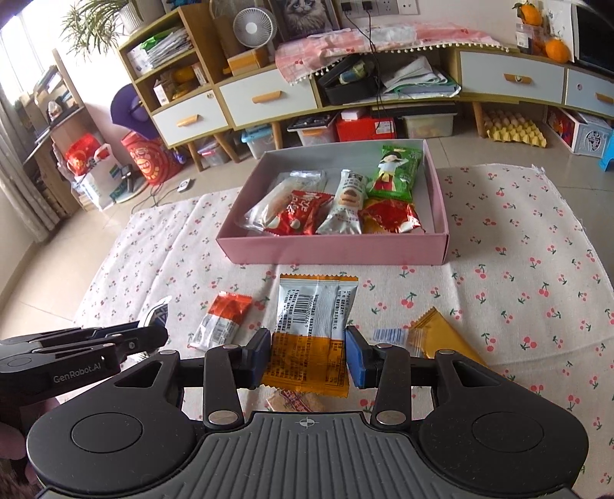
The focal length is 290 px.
Between the spot at (183, 425) and the spot at (547, 189), the nearer to the camera turns out to be the spot at (183, 425).
The actual distance between the spot at (552, 267) and the spot at (427, 263) is close to 15 centimeters.
Measured point to point, the spot at (547, 189) and the spot at (124, 113) are 159 centimeters apart.
Of the spot at (427, 263) and the spot at (264, 103), the one sitting further away is the spot at (264, 103).
A string stretched from the spot at (183, 425) to the spot at (264, 103) would measure 115 centimeters.
